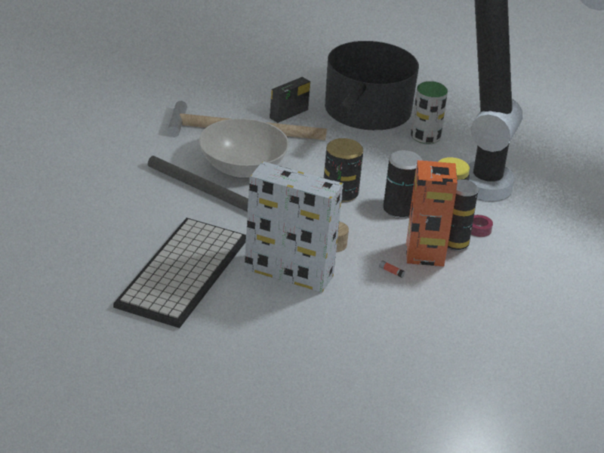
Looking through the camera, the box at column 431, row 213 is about 267 cm away.
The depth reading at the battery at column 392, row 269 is 270 cm.
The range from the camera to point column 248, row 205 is 261 cm.
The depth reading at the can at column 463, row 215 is 274 cm.
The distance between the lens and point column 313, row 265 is 262 cm.
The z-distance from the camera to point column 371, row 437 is 234 cm.
